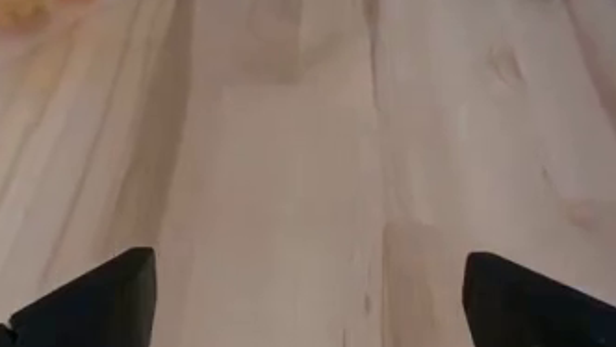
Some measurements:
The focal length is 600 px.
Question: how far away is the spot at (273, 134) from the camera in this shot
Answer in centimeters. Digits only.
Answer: 34.7

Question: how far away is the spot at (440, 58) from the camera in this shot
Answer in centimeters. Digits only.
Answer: 39.6

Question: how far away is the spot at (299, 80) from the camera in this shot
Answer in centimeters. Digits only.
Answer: 37.9

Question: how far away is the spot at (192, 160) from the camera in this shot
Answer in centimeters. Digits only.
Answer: 33.2

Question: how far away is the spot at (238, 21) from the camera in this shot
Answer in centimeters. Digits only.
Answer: 42.1

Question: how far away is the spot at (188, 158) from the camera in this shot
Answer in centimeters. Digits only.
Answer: 33.3

